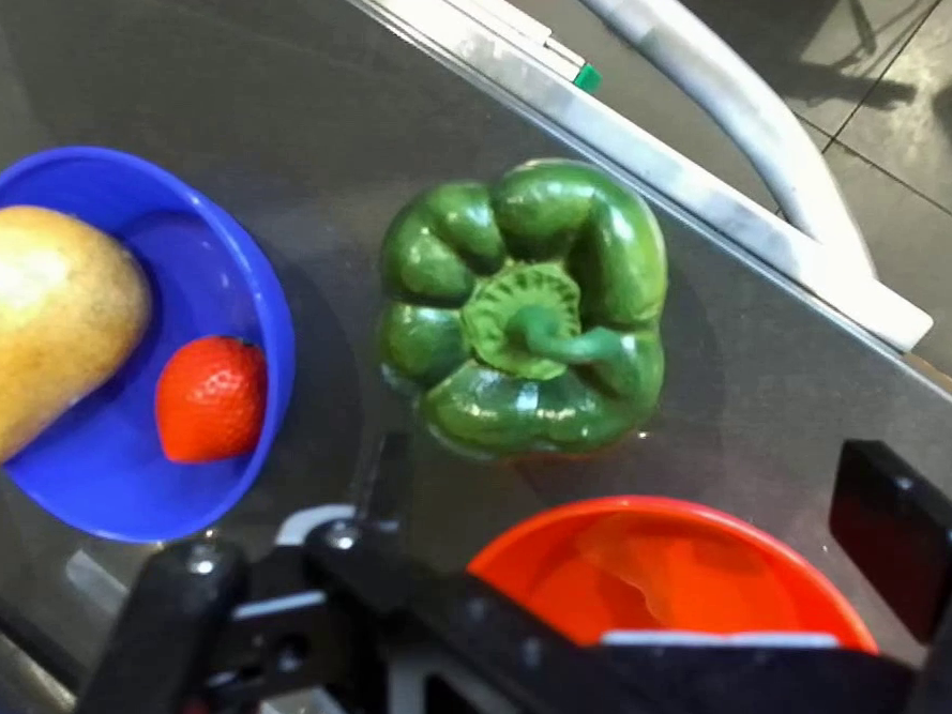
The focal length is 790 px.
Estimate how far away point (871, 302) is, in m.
0.275
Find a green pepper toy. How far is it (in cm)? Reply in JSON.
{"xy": [523, 258], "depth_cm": 18.8}
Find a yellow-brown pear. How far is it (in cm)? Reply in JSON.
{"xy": [33, 290], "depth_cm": 25.0}
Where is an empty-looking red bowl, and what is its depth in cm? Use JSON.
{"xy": [623, 561], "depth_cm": 27.7}
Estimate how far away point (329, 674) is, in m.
0.116
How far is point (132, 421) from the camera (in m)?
0.325
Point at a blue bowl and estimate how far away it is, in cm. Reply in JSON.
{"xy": [94, 472], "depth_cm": 30.9}
